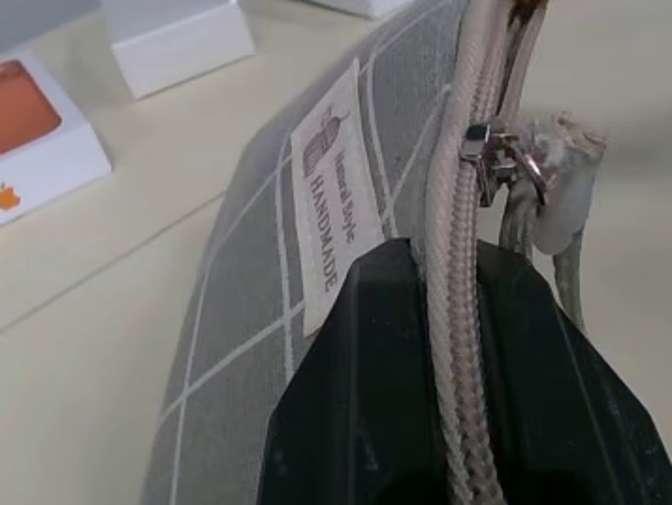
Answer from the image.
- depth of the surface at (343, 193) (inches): 5.2
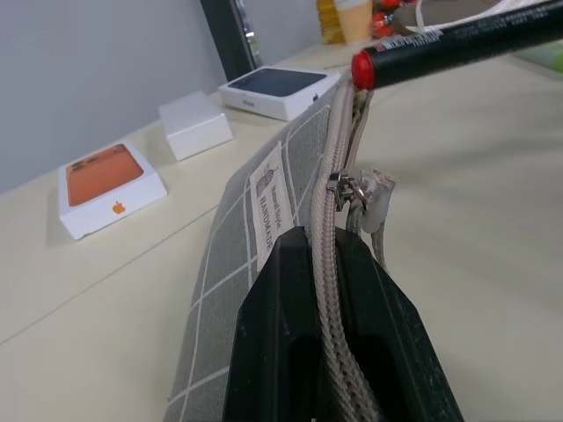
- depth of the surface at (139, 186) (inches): 12.8
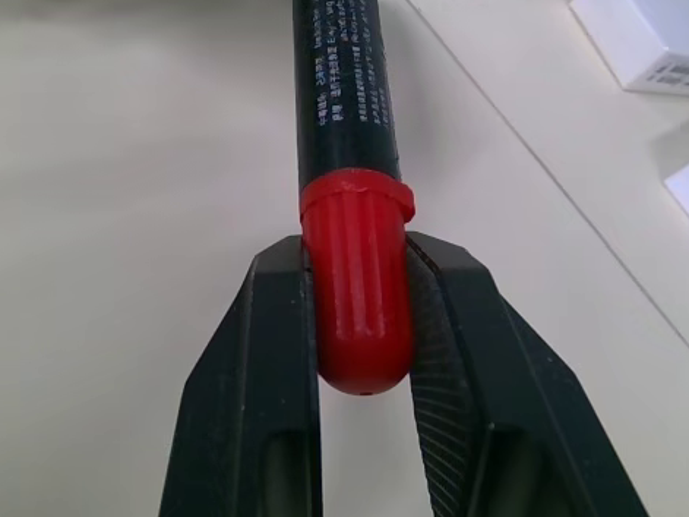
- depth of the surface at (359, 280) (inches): 3.4
